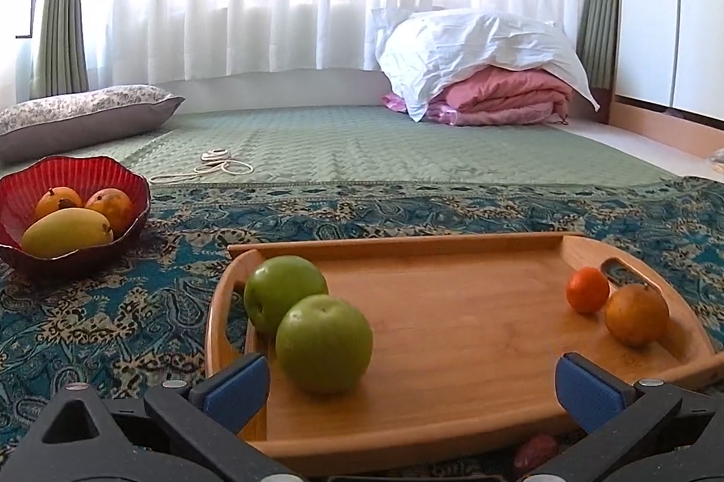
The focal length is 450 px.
**Question:** In a selfie-style mirrored version of this photo, is the red bowl at pixel (105, 173) on the left side?
**Answer:** no

**Question:** Would the NumPy slice img[:, :img.shape[1] // 2] include the part of the wooden tray at pixel (472, 320)?
**Answer:** no

